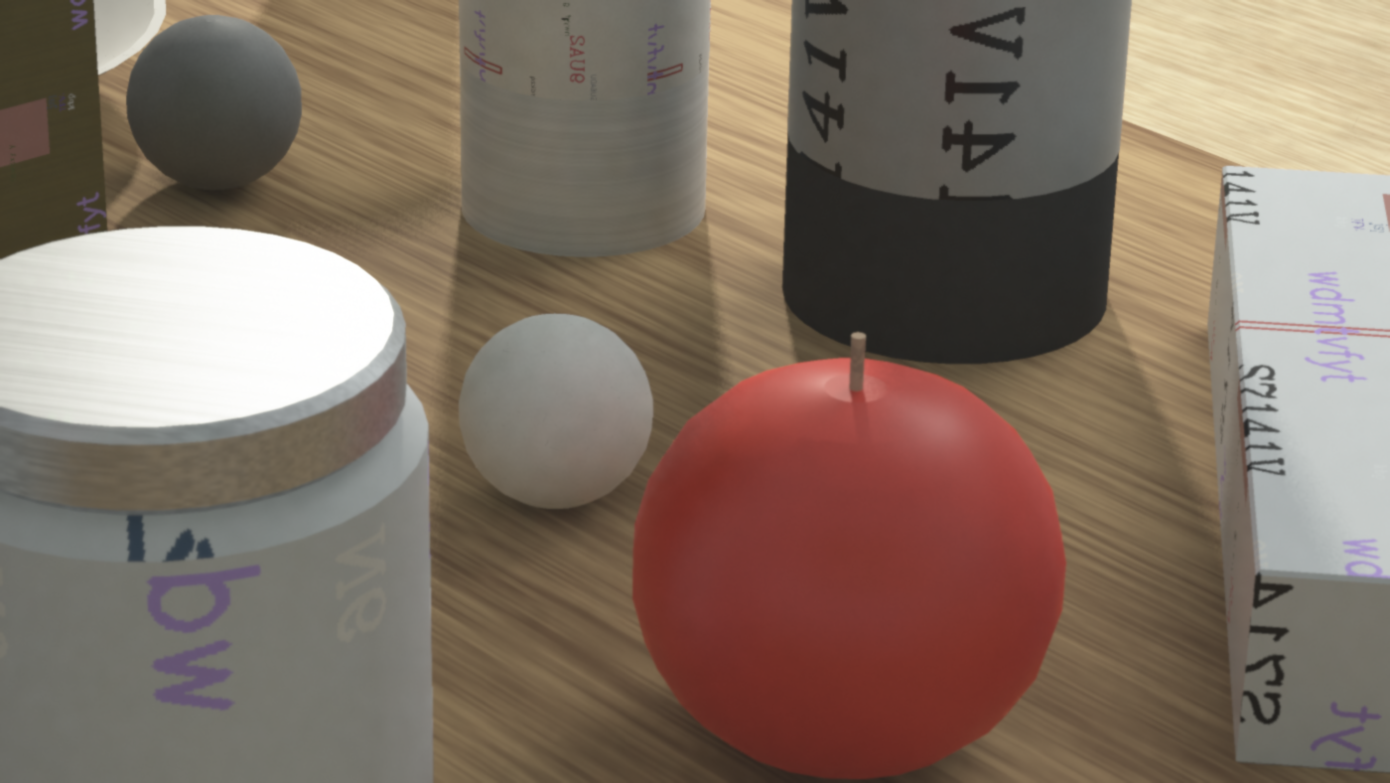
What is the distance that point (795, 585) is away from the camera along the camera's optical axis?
23.29 inches

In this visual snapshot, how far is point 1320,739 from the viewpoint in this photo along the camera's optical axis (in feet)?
2.08

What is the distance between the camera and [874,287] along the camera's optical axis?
782 millimetres

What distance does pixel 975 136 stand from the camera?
0.76 meters

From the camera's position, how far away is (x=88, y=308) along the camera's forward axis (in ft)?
1.82

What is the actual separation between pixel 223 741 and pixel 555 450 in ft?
0.56

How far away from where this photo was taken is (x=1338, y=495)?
0.65 meters

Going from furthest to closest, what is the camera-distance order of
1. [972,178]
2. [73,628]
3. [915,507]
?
[972,178] > [915,507] > [73,628]

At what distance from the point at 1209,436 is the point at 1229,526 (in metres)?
0.07

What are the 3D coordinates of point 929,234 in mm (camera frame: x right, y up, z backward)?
(52, 35, -771)

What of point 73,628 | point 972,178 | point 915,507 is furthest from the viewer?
point 972,178

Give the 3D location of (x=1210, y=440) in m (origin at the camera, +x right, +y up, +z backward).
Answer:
(0.111, -0.011, -0.754)

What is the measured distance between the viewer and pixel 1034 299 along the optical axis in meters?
0.78

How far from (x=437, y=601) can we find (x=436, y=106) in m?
0.26

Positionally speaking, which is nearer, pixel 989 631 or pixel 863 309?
pixel 989 631

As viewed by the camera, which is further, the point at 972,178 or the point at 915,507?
the point at 972,178

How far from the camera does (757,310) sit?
808mm

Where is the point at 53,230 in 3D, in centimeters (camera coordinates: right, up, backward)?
(-14.0, 3.5, -76.2)

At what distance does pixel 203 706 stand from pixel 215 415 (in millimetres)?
47

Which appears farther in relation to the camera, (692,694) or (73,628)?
(692,694)

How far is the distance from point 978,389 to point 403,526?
0.25m

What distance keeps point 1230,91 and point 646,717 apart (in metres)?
2.18

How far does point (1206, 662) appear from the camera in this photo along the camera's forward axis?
67.1 centimetres
